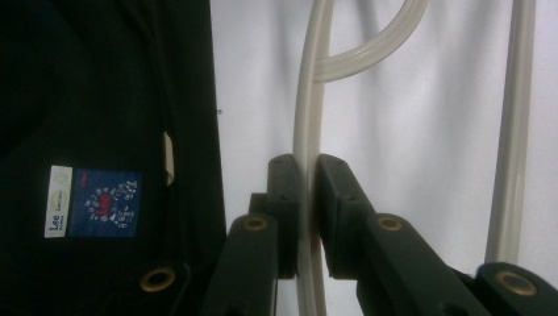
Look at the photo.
Input: Of point 59,107 and point 307,210, is the latter farther from the camera? Answer yes or no.
Output: no
Input: How far from the camera would you say point 59,294 is? Give it in millimeters.
Output: I'd estimate 207 millimetres.
Input: How far is point 119,196 from me, looking through this camera? Give it in millimeters.
Output: I'd say 232 millimetres.
Input: I need the actual distance from point 307,210 to point 59,107, not the on-screen one. Give it in millimeters.
Output: Straight line: 241 millimetres.
